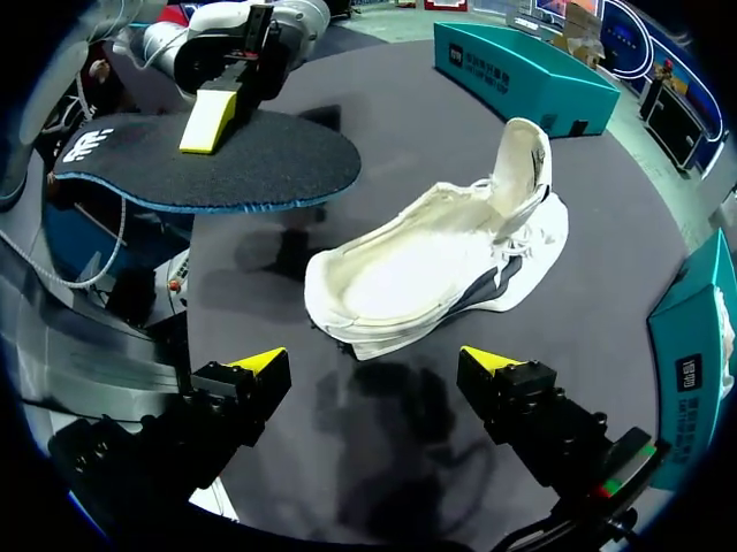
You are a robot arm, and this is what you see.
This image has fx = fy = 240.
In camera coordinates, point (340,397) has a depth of 21.3 cm.
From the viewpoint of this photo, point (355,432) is 19.6 cm away.
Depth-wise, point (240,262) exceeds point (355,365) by 7.0 cm.
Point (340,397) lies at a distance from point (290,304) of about 11.6 cm.
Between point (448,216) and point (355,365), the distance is 16.2 cm.
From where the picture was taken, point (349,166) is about 13.1 cm away.
